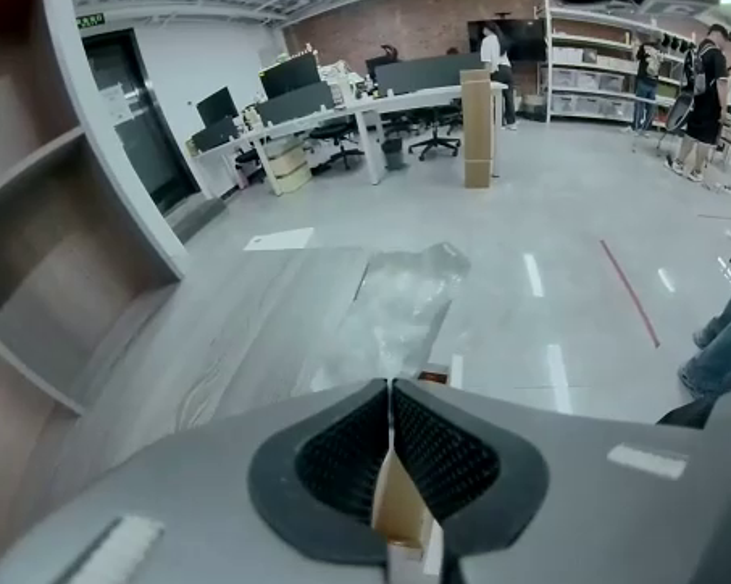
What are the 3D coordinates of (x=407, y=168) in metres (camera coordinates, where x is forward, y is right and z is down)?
(2.331, 0.432, -1.306)

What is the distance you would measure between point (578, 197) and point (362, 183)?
1986mm

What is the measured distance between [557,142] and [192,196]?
4832mm

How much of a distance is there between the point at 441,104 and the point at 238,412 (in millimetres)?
2163

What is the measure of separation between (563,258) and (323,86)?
223.9 cm

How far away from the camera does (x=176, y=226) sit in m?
2.58

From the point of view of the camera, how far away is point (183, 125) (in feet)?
7.95

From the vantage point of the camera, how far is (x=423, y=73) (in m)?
1.39

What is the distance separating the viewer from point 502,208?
1.50 meters

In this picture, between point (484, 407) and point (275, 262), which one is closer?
point (484, 407)

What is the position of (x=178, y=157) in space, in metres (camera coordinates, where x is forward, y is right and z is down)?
(2.530, -2.542, -1.692)

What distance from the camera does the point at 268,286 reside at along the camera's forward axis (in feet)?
0.96

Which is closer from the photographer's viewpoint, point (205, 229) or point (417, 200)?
point (417, 200)

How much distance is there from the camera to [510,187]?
1650 millimetres

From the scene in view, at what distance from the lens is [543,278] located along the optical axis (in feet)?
3.44

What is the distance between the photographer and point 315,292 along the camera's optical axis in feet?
0.86

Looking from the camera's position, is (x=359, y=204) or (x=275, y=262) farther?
(x=359, y=204)

